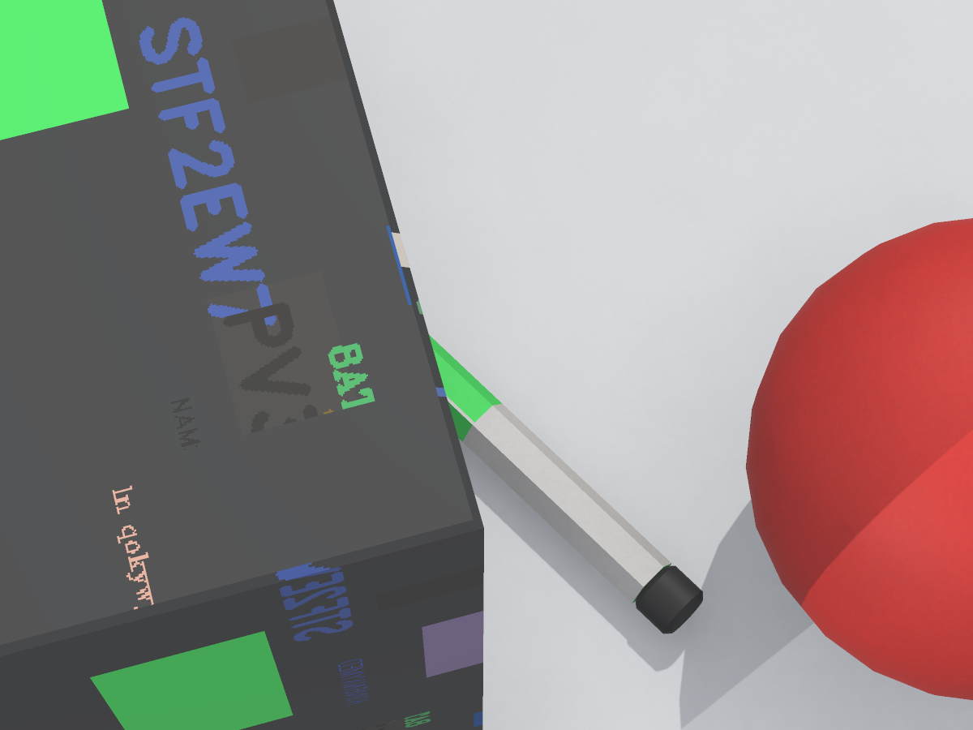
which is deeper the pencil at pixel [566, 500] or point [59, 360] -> pencil at pixel [566, 500]
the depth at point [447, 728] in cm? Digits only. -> 30.8
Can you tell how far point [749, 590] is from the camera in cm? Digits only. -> 46.7
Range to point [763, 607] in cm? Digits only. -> 46.6
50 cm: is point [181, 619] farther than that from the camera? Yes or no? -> No.
